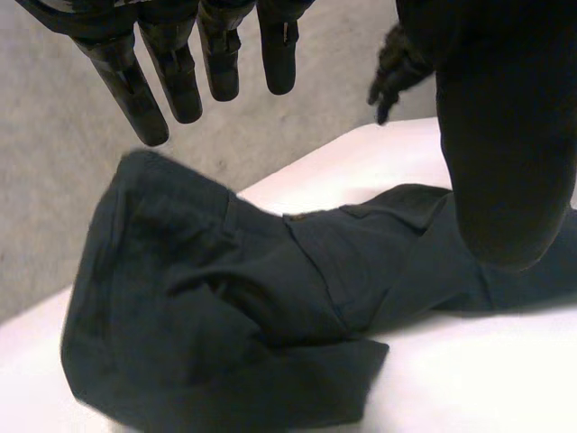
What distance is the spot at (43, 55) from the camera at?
approximately 57.5 centimetres

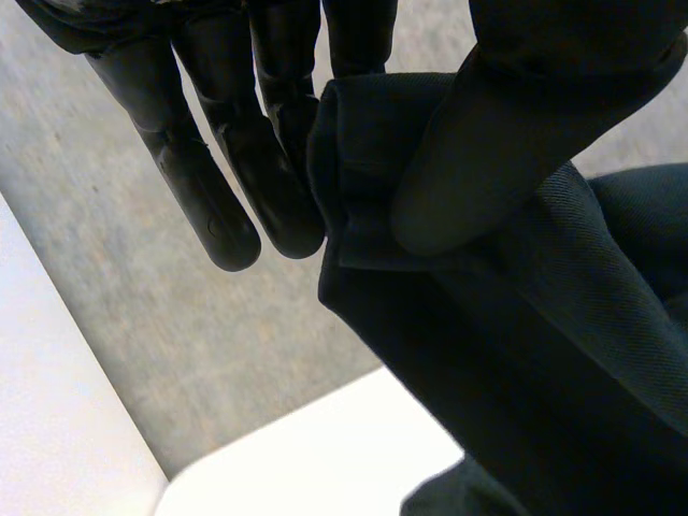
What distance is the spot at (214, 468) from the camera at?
approximately 64.7 centimetres

